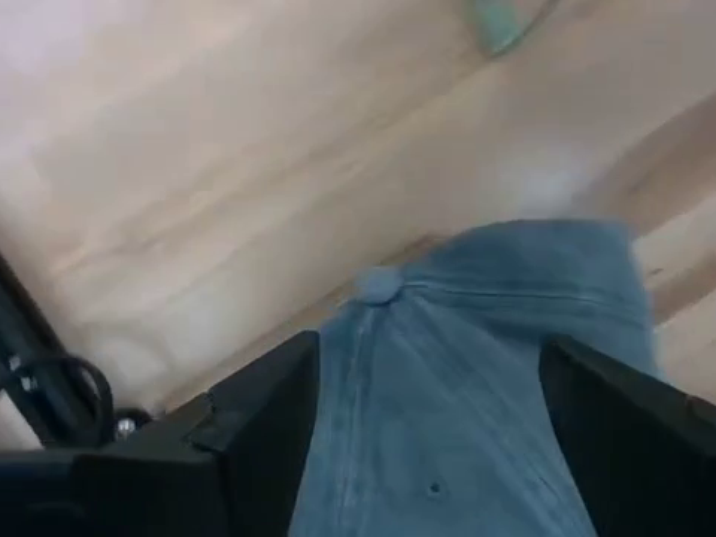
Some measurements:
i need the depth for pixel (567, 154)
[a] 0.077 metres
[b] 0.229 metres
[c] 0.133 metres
[b]
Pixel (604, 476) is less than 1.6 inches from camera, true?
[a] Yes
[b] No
[b]
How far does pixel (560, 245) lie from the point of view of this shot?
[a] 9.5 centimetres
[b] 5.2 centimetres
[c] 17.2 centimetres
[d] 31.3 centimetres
[c]
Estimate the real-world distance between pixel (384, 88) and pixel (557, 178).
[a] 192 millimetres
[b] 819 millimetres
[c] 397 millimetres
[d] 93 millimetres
[d]
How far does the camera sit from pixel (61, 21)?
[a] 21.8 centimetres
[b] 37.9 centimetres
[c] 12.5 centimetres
[a]
